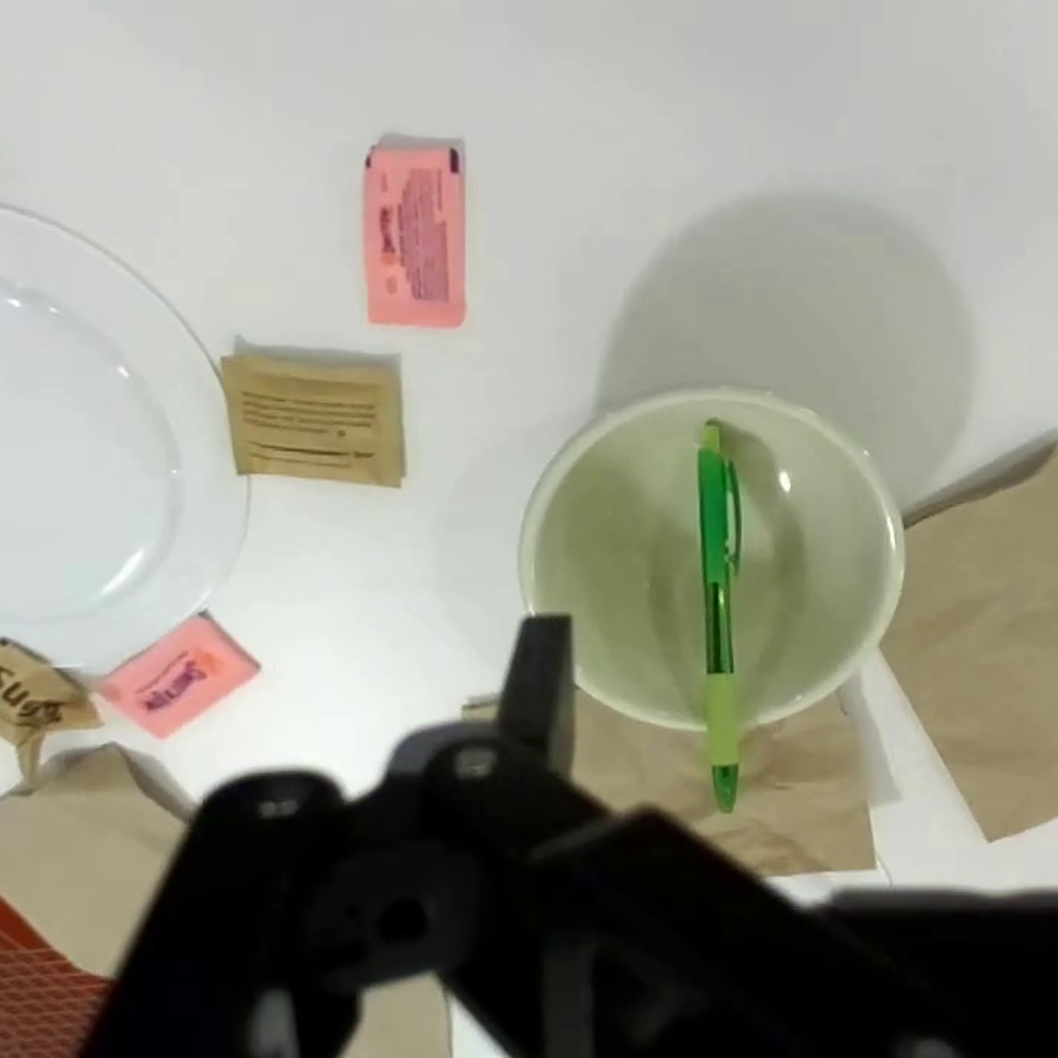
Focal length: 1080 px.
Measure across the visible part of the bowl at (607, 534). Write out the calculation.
Actual size ~ 13.1 cm
Edges: (520, 559), (902, 559)
Size in pixels = 902 - 520 = 382 px
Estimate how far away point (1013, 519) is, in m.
0.428
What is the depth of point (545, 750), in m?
0.124
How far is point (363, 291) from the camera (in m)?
0.385
